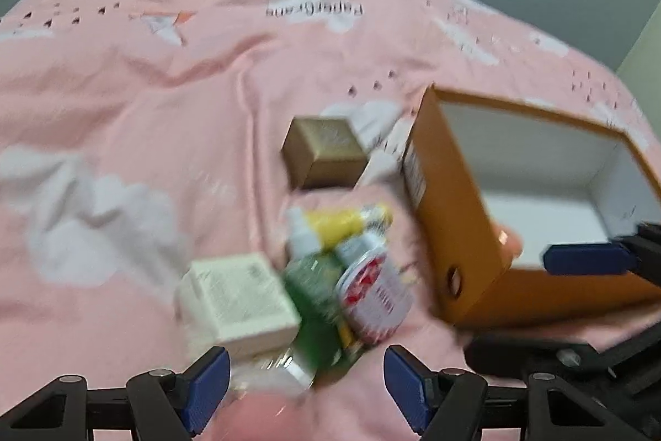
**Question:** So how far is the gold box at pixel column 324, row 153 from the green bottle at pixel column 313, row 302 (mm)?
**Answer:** 145 millimetres.

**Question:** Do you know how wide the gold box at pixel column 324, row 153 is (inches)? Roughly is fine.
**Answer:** 3 inches.

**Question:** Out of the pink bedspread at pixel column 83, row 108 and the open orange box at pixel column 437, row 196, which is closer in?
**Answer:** The pink bedspread.

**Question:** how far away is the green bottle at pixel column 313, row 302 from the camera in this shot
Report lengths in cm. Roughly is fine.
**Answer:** 27 centimetres.

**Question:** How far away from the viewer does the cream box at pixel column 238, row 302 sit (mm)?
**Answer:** 269 millimetres.

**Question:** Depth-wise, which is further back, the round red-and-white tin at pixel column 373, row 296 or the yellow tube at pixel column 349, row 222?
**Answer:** The yellow tube.

